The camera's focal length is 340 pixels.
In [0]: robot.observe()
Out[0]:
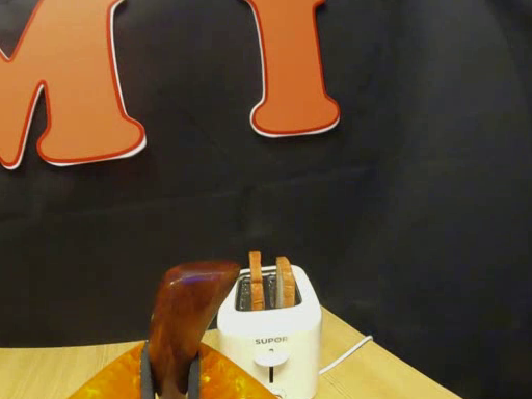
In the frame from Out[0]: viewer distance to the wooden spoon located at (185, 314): 10.1 cm
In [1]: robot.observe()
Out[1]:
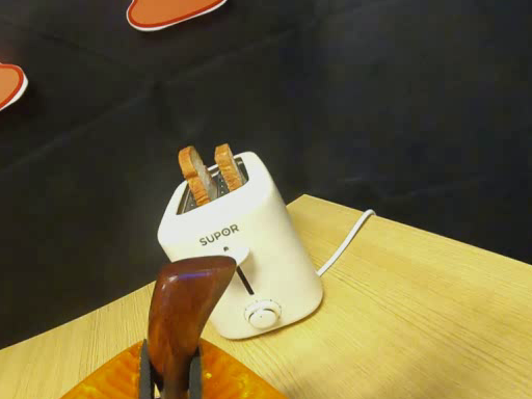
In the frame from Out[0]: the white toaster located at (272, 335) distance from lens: 32.9 cm
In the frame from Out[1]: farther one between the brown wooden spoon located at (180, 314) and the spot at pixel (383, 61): the spot at pixel (383, 61)
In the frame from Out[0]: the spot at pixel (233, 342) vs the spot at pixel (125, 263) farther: the spot at pixel (125, 263)
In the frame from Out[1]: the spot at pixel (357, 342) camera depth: 27.6 cm
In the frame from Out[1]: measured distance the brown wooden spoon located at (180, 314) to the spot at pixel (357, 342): 23.6 cm
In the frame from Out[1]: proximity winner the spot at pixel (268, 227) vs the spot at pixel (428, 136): the spot at pixel (268, 227)
